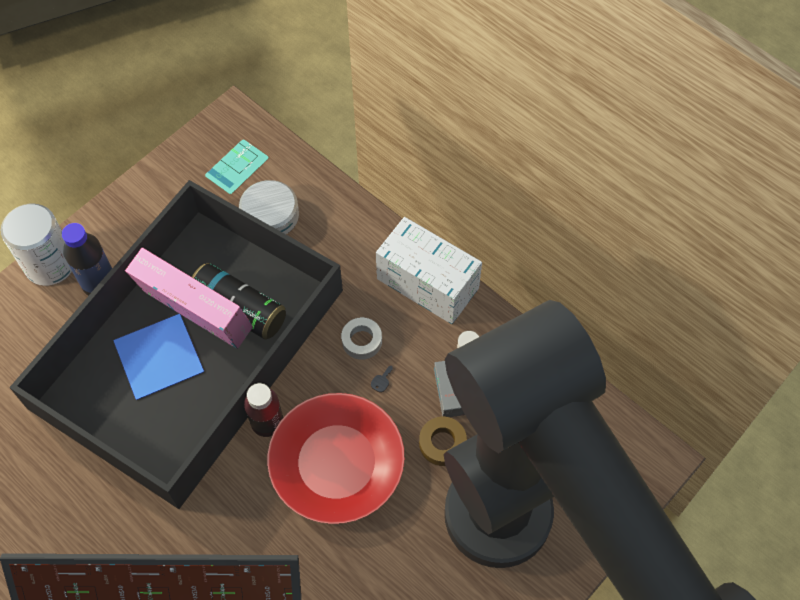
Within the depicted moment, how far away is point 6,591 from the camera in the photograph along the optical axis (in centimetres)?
137.3

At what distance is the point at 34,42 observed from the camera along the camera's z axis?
295.9cm

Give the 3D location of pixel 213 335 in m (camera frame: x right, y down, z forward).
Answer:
(-0.260, 0.050, 1.532)

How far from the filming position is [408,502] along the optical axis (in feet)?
4.670

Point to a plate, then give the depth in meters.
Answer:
(335,458), 1.447 meters

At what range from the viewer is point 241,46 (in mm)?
2949

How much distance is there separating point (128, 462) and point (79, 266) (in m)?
0.287

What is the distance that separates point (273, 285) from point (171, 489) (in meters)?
0.345

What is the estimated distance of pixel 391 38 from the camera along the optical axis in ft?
6.022

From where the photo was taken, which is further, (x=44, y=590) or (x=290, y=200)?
(x=290, y=200)

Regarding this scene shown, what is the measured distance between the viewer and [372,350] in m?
1.502

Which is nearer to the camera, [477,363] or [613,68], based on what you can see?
[477,363]

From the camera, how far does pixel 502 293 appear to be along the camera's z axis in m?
2.212

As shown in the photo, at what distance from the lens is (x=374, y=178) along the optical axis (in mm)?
2275

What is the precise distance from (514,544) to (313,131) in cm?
167.3

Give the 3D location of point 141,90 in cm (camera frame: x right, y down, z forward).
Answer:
(-67.9, -55.0, 288.3)

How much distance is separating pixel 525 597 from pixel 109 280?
2.270 ft

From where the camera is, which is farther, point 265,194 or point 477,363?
point 265,194
